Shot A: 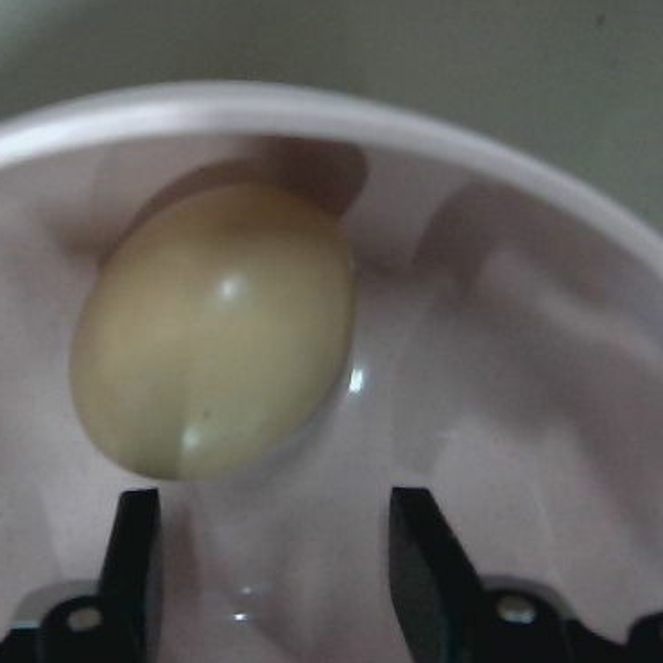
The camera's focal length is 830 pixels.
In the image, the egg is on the left.
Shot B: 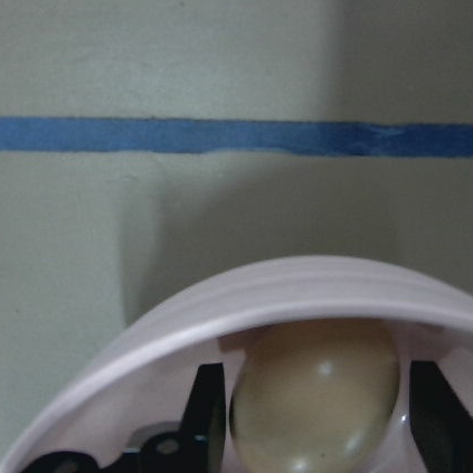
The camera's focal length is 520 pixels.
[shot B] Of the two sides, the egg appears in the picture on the right.
